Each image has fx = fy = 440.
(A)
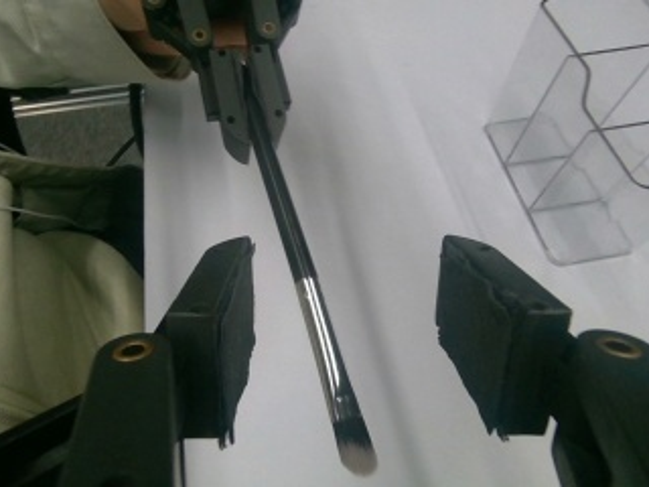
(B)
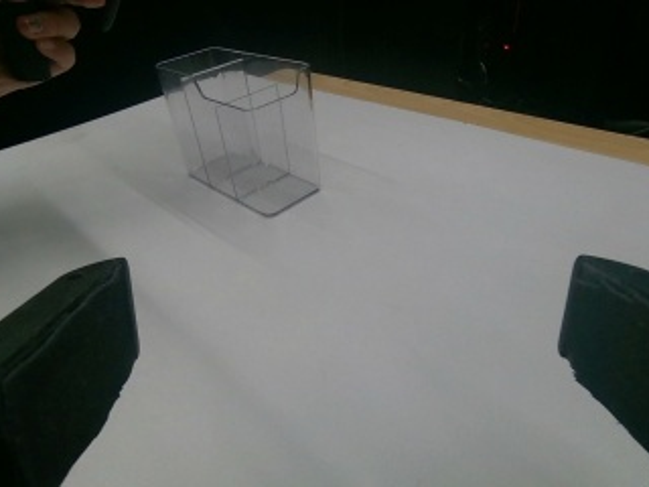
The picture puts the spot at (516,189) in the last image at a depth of 347 mm.
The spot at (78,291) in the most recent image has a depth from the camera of 72 mm.
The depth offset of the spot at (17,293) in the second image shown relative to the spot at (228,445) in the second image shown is 95 mm.
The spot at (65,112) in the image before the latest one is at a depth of 1201 mm.
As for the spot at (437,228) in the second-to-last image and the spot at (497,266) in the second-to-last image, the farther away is the spot at (437,228) in the second-to-last image.
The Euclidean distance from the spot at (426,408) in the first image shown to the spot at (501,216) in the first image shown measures 143 mm.
